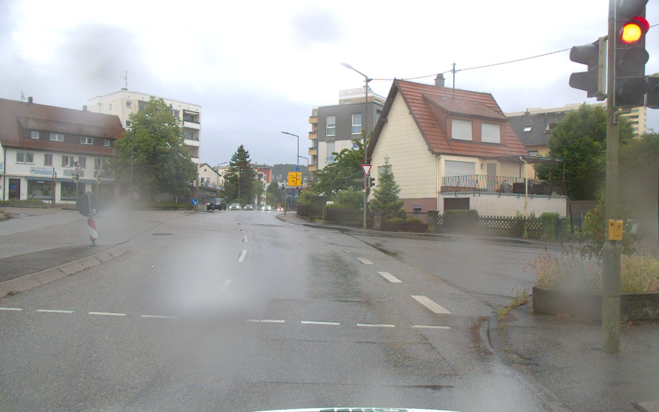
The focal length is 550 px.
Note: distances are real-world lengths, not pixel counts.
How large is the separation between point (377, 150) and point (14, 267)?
3008cm

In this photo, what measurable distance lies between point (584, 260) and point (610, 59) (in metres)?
2.84

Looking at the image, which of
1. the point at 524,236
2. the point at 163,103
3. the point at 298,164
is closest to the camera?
the point at 524,236

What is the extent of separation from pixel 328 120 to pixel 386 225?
35.7 meters

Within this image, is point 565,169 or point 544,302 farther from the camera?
point 565,169

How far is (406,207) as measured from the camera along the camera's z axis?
35.3 m

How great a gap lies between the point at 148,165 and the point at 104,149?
873 centimetres

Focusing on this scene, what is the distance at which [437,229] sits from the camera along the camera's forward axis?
1135 inches

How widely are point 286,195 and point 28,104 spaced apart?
39117 millimetres

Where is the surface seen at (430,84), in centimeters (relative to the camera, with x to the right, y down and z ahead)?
(648, -761, 3737)

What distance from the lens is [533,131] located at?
182 ft

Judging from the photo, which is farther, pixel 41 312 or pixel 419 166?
pixel 419 166

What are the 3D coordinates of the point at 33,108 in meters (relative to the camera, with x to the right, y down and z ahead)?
(-40.23, -11.94, 74.00)

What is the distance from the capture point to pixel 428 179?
33499 mm

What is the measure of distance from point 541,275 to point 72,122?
80306mm

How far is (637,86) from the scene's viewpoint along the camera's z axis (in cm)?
526

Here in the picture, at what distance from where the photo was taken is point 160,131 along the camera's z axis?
7120cm

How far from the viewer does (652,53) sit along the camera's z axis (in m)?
5.16

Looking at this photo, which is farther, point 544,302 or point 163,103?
point 163,103

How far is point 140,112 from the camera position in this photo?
75.3 meters

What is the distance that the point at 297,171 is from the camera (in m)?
62.4

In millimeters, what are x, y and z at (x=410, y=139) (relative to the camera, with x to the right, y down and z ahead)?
(4778, -3826, 35097)

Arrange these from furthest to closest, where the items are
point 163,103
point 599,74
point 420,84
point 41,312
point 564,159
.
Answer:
point 163,103 → point 420,84 → point 564,159 → point 41,312 → point 599,74
